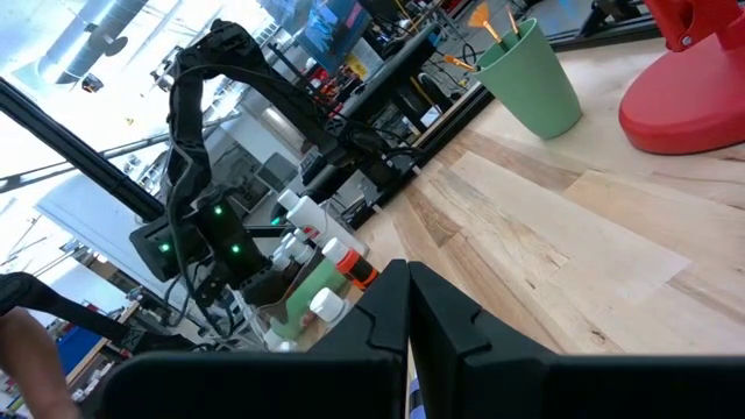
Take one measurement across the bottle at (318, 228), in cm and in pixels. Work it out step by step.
Physical size ~ 4.4 cm
Edges: (311, 238), (329, 216)
Size in the image = sqrt((329 - 311)**2 + (238 - 216)**2) = 28 px
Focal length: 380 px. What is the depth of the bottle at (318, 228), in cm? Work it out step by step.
Depth = focal length * physical size / size in the image = 380 * 4.4 / 28 = 59.7 cm
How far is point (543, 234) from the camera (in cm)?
35.5
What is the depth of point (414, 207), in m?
0.626
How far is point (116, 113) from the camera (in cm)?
422.0
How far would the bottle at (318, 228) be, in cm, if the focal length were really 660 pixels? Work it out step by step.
Depth = focal length * physical size / size in the image = 660 * 4.4 / 28 = 103.7 cm
